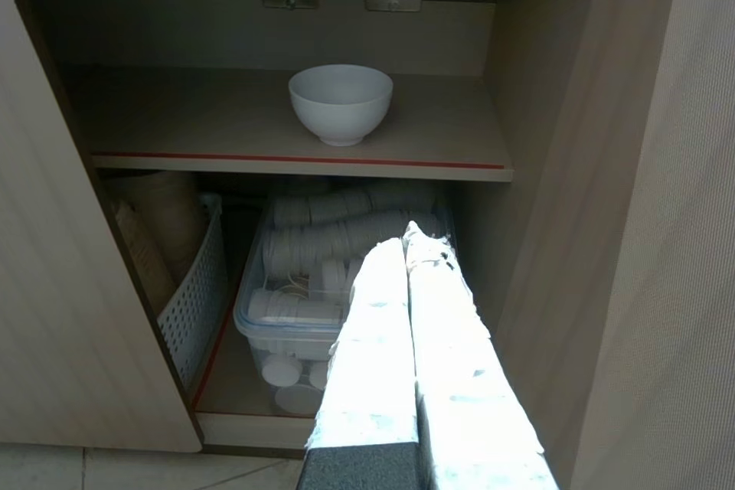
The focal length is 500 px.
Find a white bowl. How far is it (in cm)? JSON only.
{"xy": [341, 93], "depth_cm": 60.1}
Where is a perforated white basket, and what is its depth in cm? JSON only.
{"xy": [191, 312], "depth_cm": 76.8}
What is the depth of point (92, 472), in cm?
78.9
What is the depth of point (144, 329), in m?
0.56
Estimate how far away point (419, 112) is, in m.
0.63
